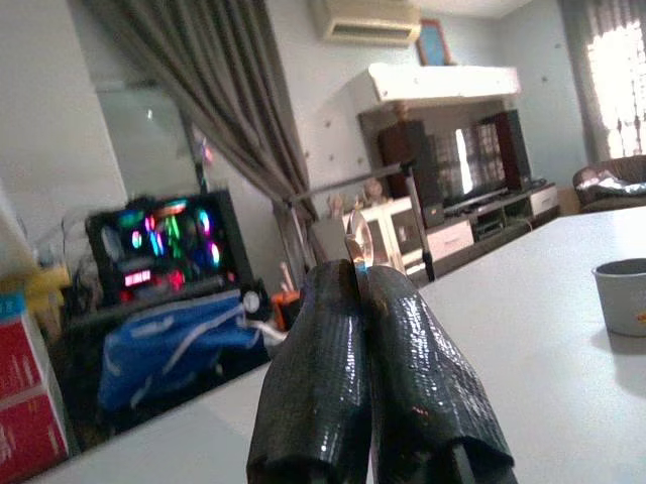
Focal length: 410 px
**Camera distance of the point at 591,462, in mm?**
316 millimetres

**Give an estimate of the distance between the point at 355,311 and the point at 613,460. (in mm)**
355 millimetres

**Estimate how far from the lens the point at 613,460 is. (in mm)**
314 millimetres

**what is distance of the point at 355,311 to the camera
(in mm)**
77 millimetres

